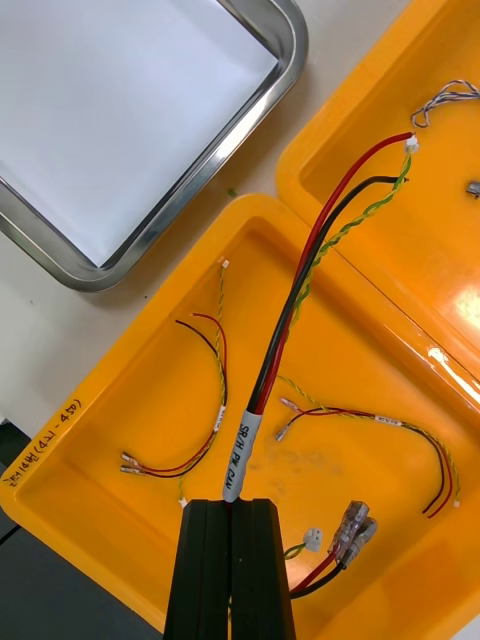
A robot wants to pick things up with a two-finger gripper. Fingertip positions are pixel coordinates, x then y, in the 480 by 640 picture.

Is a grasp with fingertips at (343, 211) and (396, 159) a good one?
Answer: Yes

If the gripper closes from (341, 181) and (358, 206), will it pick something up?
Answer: Yes

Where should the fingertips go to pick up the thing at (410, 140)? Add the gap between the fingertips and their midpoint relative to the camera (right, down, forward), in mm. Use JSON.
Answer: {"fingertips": [[341, 211], [432, 150]], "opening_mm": 75, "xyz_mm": [111, -99, 280]}

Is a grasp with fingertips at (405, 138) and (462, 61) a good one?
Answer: No

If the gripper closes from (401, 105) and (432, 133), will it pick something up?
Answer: No

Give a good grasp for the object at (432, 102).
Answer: [[420, 82], [451, 112]]

